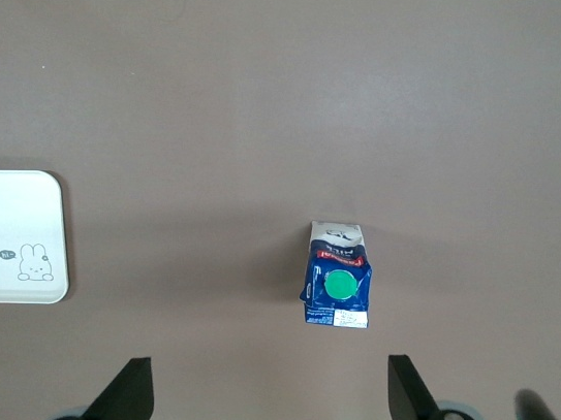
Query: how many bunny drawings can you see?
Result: There's one bunny drawing.
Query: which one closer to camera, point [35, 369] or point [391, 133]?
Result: point [391, 133]
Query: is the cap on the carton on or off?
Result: on, closed
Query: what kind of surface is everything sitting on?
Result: plain greyish-beige flat surface
